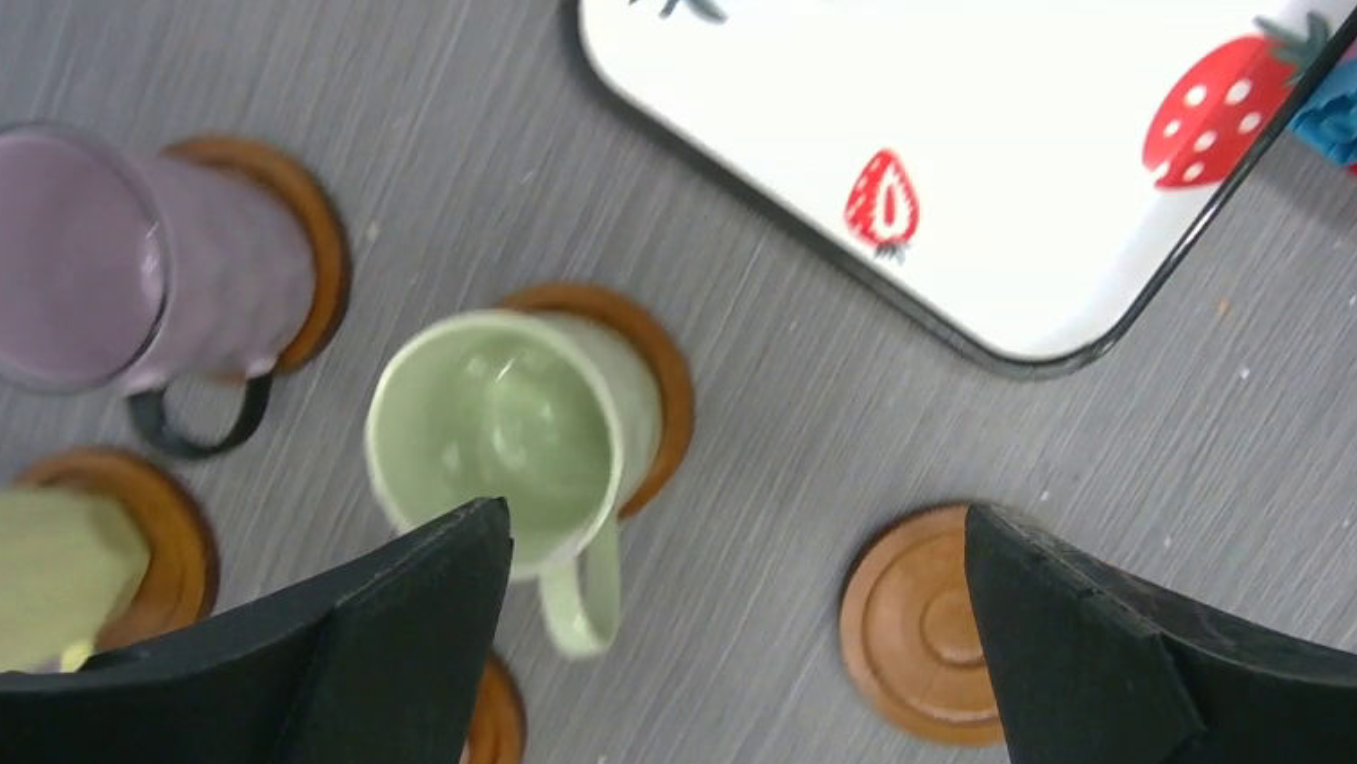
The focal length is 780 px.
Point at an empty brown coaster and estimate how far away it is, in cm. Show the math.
Location: (922, 623)
Edge pixels: (895, 525), (929, 741)
Size in pixels = √((929 − 895)² + (741 − 525)²) = 219 px
Physical size ≈ 10.0 cm
Distance from the camera = focal length × physical size ÷ size in pixels = 780 × 10.0 ÷ 219 = 35.6 cm
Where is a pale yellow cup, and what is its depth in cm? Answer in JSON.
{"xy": [52, 569], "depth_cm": 31.3}
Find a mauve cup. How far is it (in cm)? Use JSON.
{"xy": [94, 257], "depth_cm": 28.1}
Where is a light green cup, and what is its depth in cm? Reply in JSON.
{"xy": [501, 425], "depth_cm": 34.1}
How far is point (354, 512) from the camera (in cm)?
36.4
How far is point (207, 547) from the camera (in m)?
0.37
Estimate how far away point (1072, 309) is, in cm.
31.7
